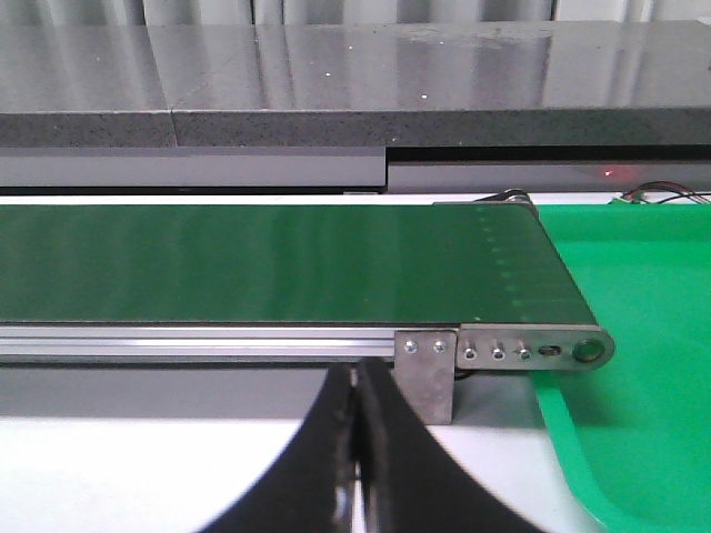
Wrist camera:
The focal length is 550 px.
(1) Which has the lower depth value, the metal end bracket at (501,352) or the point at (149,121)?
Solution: the metal end bracket at (501,352)
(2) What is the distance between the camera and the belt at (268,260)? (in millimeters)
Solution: 350 mm
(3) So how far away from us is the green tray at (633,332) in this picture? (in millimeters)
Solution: 388 mm
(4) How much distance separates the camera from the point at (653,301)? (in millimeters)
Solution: 419 mm
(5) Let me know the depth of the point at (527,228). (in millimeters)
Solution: 385 mm
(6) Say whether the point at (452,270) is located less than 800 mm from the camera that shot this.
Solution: yes
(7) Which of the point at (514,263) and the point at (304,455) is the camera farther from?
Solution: the point at (514,263)
